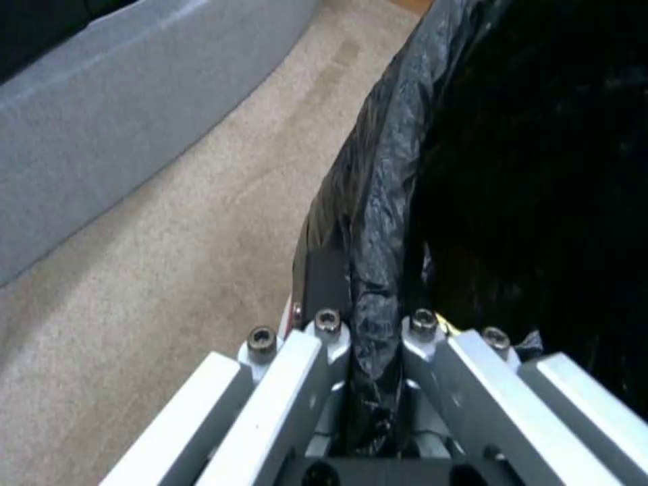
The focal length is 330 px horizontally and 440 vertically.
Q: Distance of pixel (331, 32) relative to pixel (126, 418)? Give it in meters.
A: 0.722 meters
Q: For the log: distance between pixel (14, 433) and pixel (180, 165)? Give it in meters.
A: 0.339 meters
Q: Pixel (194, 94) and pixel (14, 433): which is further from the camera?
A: Pixel (194, 94)
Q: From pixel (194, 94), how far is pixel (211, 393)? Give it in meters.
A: 0.532 meters
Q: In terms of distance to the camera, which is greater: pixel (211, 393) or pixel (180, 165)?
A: Pixel (180, 165)
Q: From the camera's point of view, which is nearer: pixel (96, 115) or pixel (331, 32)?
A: Pixel (96, 115)
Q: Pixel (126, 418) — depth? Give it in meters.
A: 0.381 meters
